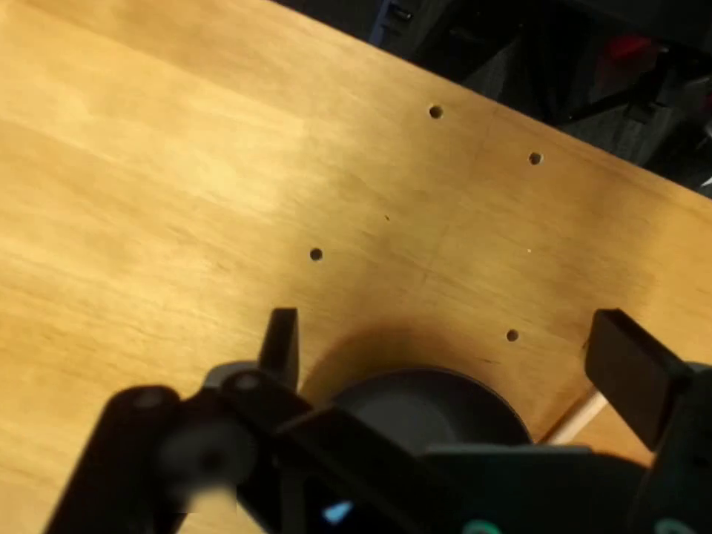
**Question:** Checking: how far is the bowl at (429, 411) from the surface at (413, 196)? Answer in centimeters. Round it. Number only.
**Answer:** 16

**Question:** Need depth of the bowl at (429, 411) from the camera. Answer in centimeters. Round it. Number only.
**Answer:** 40

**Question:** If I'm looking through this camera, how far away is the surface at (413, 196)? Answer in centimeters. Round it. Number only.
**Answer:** 39

